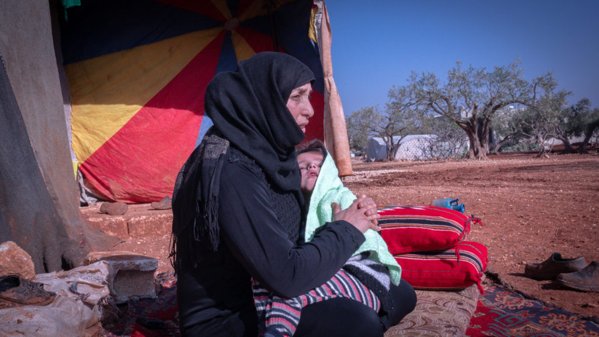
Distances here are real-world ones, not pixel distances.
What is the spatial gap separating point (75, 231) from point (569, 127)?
1386 inches

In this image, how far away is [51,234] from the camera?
3.08 metres

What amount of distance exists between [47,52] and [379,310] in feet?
12.3

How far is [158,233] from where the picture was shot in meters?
4.94

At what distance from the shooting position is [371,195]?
810cm

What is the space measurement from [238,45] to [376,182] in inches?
278

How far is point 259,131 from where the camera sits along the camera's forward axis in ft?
5.04

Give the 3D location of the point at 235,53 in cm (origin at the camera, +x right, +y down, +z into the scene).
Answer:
(-112, -200, 624)

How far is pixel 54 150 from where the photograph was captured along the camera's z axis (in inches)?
135

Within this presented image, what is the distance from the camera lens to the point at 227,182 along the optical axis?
132 cm

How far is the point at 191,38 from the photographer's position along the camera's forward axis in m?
5.99

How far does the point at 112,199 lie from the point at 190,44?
2.85m

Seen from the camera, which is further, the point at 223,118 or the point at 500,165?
the point at 500,165

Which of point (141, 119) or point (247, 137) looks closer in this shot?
point (247, 137)

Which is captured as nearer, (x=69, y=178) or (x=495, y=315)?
(x=495, y=315)

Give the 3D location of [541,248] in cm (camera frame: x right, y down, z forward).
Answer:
(267, 89, 395)

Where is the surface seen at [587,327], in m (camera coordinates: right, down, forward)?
(1.72, 0.95, 2.13)

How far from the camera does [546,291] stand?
2828 millimetres

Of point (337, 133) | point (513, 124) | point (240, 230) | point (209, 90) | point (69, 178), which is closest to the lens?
point (240, 230)

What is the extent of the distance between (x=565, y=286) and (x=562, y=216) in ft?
9.85

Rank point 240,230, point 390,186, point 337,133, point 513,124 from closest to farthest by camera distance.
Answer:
point 240,230 → point 337,133 → point 390,186 → point 513,124

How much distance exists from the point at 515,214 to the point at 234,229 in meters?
5.60

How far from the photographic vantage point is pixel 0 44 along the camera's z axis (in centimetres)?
300
